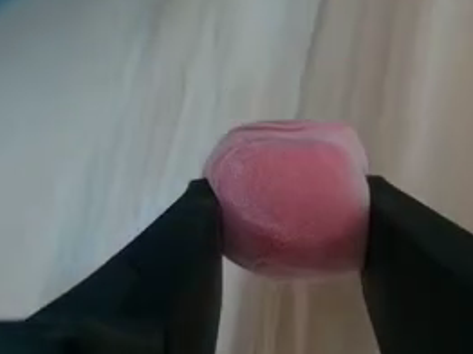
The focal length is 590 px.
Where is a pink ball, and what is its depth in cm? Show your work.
Pixel: (286, 168)
Edge pixels: (283, 121), (291, 276)
Span in the image = √((291 - 283)² + (276 - 121)²) = 155 px
Physical span ≈ 2.7 cm
Distance = focal length · physical span / span in the image = 590 · 2.7 / 155 = 10.3 cm
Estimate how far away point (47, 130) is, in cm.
16.8
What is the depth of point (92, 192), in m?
0.163
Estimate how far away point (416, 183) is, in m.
0.160
